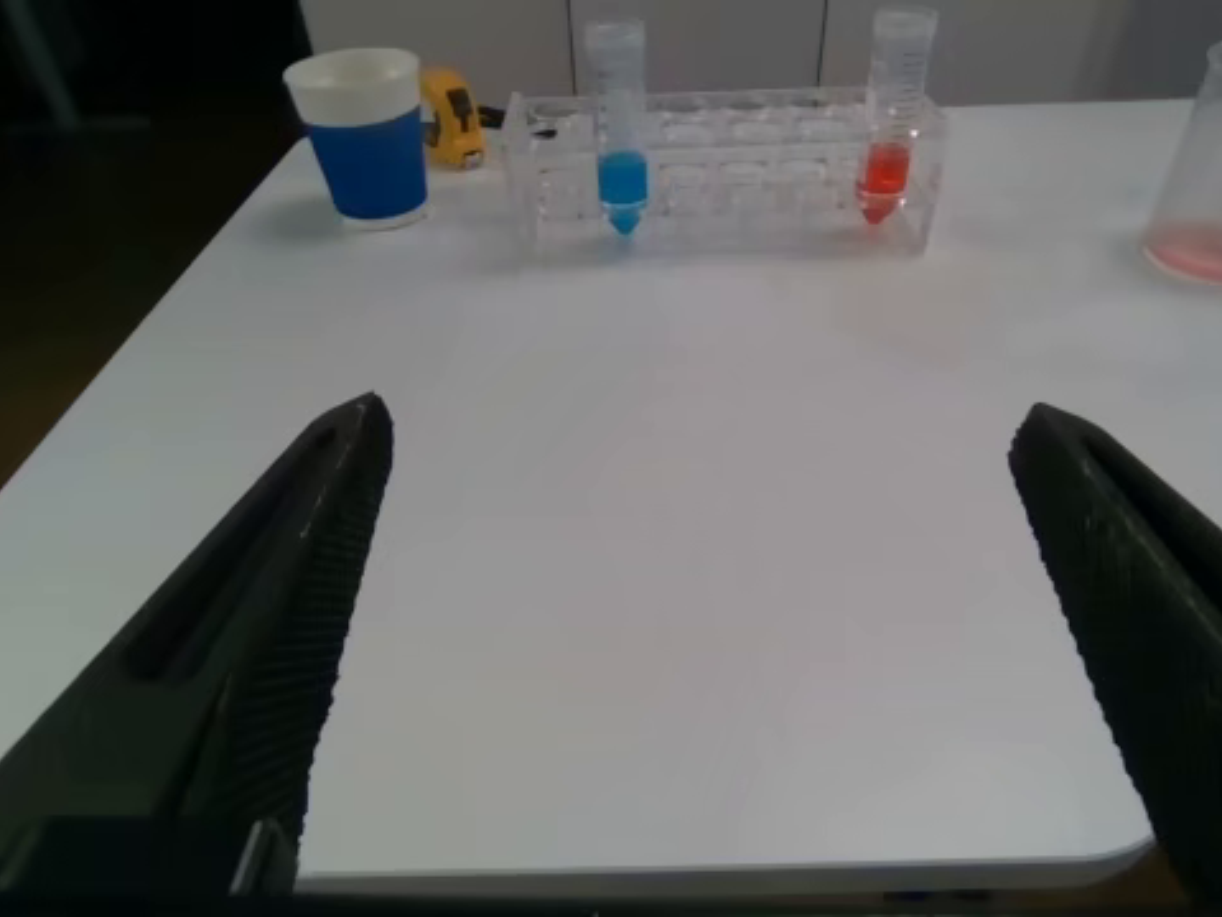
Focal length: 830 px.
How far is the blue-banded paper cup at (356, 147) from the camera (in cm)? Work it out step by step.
Physical size ≈ 10.7 cm
Edge pixels: (350, 49), (361, 227)
Apparent size = √((361 - 350)² + (227 - 49)²) = 178 px
Depth = focal length · physical size / apparent size = 830 · 10.7 / 178 = 49.9 cm
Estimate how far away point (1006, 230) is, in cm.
48.1
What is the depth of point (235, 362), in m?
0.408
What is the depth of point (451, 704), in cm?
25.3
